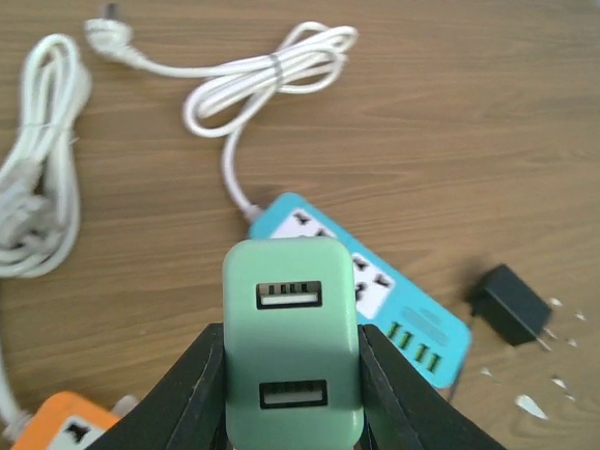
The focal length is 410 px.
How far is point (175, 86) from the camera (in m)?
0.34
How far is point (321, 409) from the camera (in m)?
0.07
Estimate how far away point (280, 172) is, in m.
0.33
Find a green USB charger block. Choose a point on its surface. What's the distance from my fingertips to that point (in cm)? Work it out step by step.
Where the fingertips would meet: pixel (292, 351), depth ≈ 9.5 cm
Green USB charger block: pixel (292, 357), depth ≈ 7.5 cm
Ahead = object depth − fingertip depth = 7.5 − 9.5 = -2.0 cm
Right of the fingertips ≈ 0.0 cm
Down from the fingertips ≈ -0.6 cm
Total distance = √(ahead² + right² + down²) = √((-2.0)² + 0.0² + (-0.6)²) = 2.1 cm
